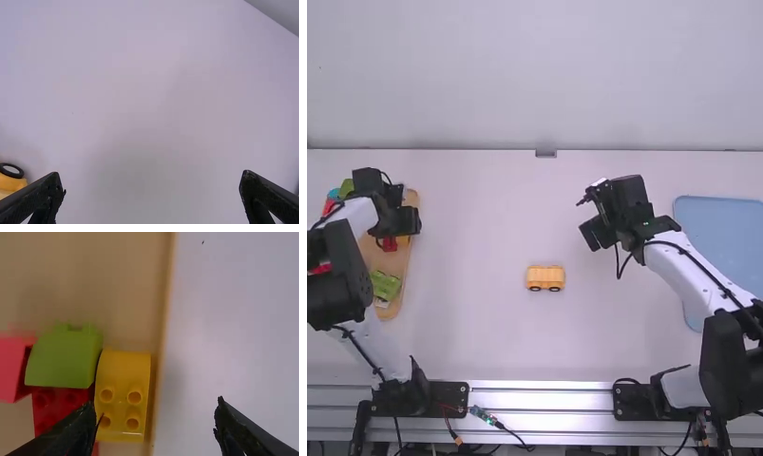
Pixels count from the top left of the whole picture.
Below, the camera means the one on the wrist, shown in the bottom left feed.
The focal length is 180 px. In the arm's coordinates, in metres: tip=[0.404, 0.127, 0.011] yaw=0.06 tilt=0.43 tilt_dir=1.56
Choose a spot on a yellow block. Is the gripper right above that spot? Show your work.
Yellow block: at (124, 395)
Spot straight below the gripper: (152, 393)
Gap right in the picture ~ -0.018 m
Gap up in the picture ~ 0.006 m
Picture right, in the arm's axes = (cos(yaw), sin(yaw)) = (cos(0.06), sin(0.06)) = (0.998, 0.060)
Picture up, in the arm's axes = (-sin(yaw), cos(yaw)) = (-0.060, 0.998)
Move = gap right * picture right + gap up * picture up = -0.018 * (0.998, 0.060) + 0.006 * (-0.060, 0.998) = (-0.018, 0.005) m
Goal = tip + move = (0.404, 0.127) + (-0.018, 0.005) = (0.386, 0.132) m
Distance to move = sqrt((-0.018)**2 + 0.005**2) = 0.019 m
Lined up (within 0.02 m)? 0.019 < 0.02, so yes
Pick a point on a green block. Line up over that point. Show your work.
Green block: at (63, 356)
Spot straight below the gripper: (152, 393)
Gap right in the picture ~ -0.049 m
Gap up in the picture ~ 0.030 m
Picture right, in the arm's axes = (cos(yaw), sin(yaw)) = (cos(0.06), sin(0.06)) = (0.998, 0.060)
Picture up, in the arm's axes = (-sin(yaw), cos(yaw)) = (-0.060, 0.998)
Move = gap right * picture right + gap up * picture up = -0.049 * (0.998, 0.060) + 0.030 * (-0.060, 0.998) = (-0.051, 0.027) m
Goal = tip + move = (0.404, 0.127) + (-0.051, 0.027) = (0.353, 0.154) m
Distance to move = sqrt((-0.051)**2 + 0.027**2) = 0.058 m
Lined up before the move (within 0.02 m)? 0.058 >= 0.02, so no
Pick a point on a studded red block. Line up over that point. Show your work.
Studded red block: at (58, 407)
Spot straight below the gripper: (152, 393)
Gap right in the picture ~ -0.056 m
Gap up in the picture ~ -0.001 m
Picture right, in the arm's axes = (cos(yaw), sin(yaw)) = (cos(0.06), sin(0.06)) = (0.998, 0.060)
Picture up, in the arm's axes = (-sin(yaw), cos(yaw)) = (-0.060, 0.998)
Move = gap right * picture right + gap up * picture up = -0.056 * (0.998, 0.060) + (-0.001) * (-0.060, 0.998) = (-0.056, -0.004) m
Goal = tip + move = (0.404, 0.127) + (-0.056, -0.004) = (0.348, 0.123) m
Distance to move = sqrt((-0.056)**2 + (-0.004)**2) = 0.056 m
Lined up before the move (within 0.02 m)? 0.056 >= 0.02, so no
